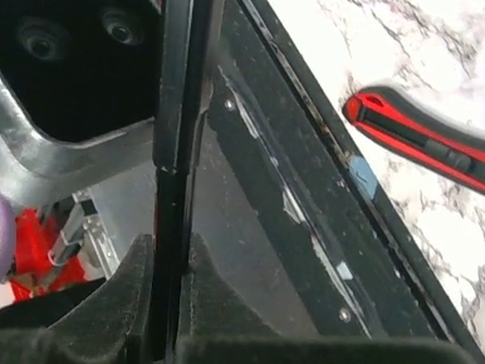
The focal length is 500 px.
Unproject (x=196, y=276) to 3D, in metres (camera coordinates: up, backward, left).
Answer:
(-0.020, -0.104, 0.010)

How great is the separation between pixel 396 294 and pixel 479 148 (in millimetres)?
150

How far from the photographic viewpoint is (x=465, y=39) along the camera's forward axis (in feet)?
1.125

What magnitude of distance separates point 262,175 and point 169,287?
0.418 metres

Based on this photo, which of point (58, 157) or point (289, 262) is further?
point (289, 262)

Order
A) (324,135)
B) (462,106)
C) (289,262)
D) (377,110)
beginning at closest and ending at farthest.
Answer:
(462,106) < (377,110) < (324,135) < (289,262)

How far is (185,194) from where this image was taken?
0.091 metres

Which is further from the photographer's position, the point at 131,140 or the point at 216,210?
the point at 216,210

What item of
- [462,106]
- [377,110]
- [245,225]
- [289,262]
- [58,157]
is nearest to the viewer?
[58,157]

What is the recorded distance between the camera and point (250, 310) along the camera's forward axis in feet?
0.284

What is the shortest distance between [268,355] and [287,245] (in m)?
0.484

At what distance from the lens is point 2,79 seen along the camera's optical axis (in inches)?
2.83

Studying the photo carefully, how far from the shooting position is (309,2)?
1.410 feet

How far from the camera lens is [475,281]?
375 millimetres

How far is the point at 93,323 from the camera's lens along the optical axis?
7.9 centimetres

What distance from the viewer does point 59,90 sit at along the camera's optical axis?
0.079 meters

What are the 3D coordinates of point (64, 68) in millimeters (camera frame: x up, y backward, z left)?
(19, -82, 30)

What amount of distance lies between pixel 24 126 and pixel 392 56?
355 millimetres

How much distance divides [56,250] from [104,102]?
1.003m

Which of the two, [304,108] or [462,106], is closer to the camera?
[462,106]

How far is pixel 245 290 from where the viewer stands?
0.582 m

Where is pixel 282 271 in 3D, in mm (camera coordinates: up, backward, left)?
(-94, -527, -42)

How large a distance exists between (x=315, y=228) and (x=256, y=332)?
41.0 cm
